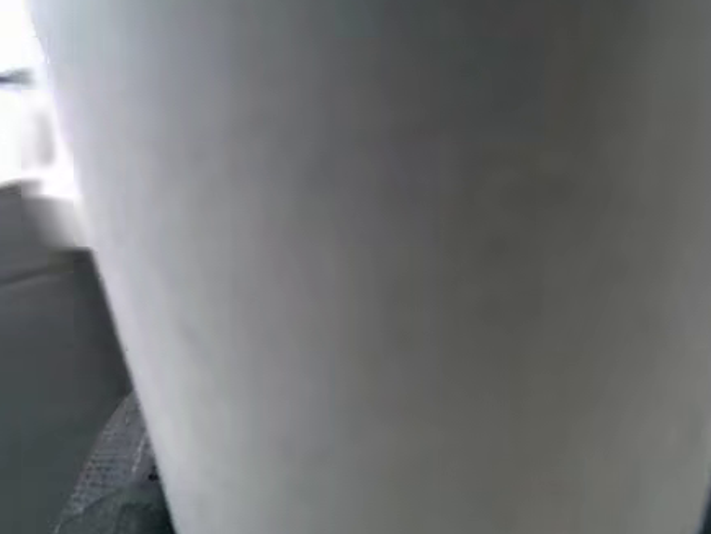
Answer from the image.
The range from the camera to the spot at pixel (463,31) is 39 mm.
The camera is separated from the spot at pixel (342,214) by 45 mm.
distance from the spot at pixel (481,152) to the spot at pixel (169,284) is roughly 27 mm
The image puts the spot at pixel (232,293) at a depth of 50 mm.
The spot at pixel (169,284) appears at a camera distance of 53 mm.
